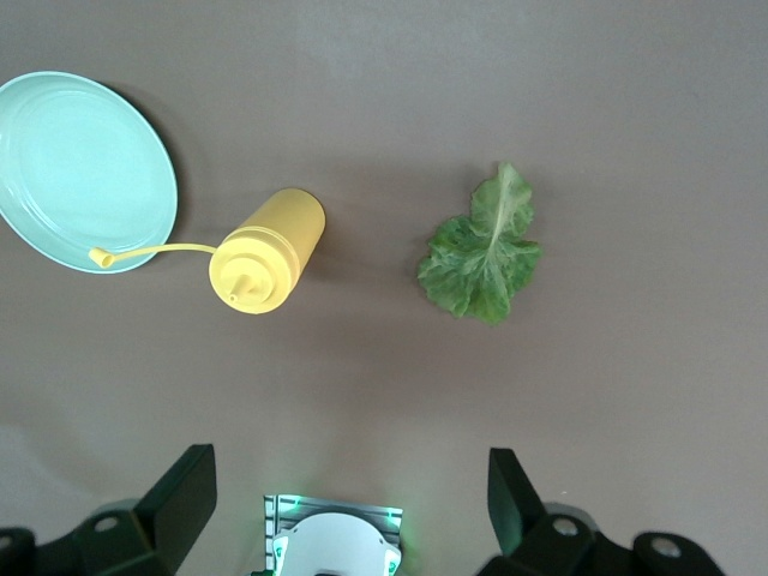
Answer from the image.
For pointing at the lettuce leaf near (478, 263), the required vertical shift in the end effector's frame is up.
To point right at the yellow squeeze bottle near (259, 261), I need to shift 7.7cm left and 6.1cm up.
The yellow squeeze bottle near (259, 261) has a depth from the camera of 32.8cm.
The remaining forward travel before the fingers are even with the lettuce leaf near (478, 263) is 32.5cm.
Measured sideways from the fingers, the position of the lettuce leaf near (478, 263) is 10.8cm right.
